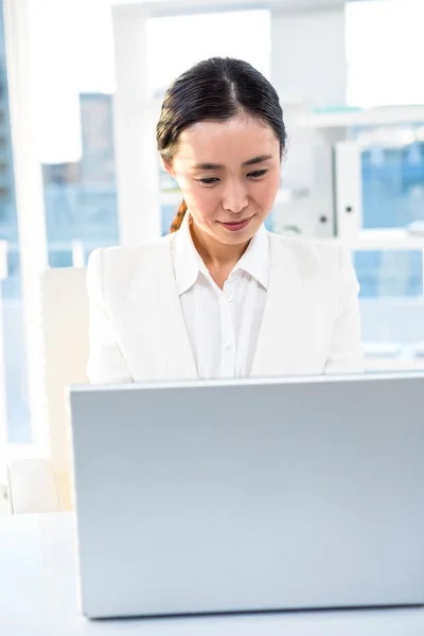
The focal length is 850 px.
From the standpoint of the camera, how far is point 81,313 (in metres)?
1.73

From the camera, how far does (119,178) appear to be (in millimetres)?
3014

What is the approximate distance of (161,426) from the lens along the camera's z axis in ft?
2.69

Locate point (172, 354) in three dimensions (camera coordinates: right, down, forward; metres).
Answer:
(-0.06, 0.06, 1.37)

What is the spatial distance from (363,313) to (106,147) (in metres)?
1.64

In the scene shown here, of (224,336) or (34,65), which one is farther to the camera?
(34,65)

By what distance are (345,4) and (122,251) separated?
171cm

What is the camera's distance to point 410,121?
9.29 feet

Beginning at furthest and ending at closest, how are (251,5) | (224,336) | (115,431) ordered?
(251,5) → (224,336) → (115,431)

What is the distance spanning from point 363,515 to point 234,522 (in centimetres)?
13

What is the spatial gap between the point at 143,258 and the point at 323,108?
5.22ft

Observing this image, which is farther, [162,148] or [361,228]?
[361,228]

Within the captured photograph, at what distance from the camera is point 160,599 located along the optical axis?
86 centimetres

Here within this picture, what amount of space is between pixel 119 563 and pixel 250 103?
79cm

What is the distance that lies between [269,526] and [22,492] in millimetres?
710

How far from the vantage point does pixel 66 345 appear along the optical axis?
173 centimetres

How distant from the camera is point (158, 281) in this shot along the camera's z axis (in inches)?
56.4

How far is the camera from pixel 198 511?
834 mm

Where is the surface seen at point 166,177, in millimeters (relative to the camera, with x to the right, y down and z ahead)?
(-160, -497, 3021)

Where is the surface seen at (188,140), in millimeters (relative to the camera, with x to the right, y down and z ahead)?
(-37, -279, 1339)

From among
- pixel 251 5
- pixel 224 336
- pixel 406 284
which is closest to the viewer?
pixel 224 336

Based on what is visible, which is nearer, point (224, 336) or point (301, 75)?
point (224, 336)

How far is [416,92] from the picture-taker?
2830 millimetres
